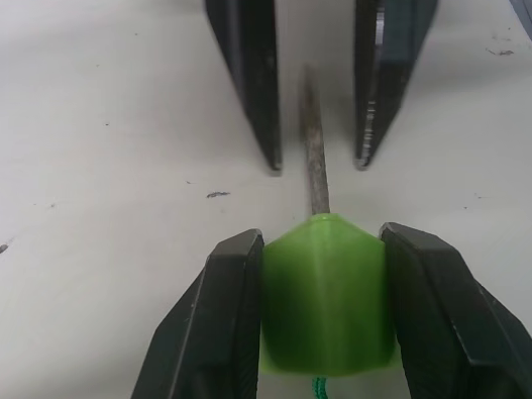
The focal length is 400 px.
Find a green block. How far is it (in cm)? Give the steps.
Pixel: (326, 325)
Endpoints: (328, 214), (328, 375)
Size in pixels = 375 - 214 = 161 px
Physical size: about 3.5 cm
Distance = focal length * physical size / size in pixels = 400 * 3.5 / 161 = 8.7 cm
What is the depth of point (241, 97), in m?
0.092
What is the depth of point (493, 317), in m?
0.062
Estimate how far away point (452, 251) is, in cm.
7.4
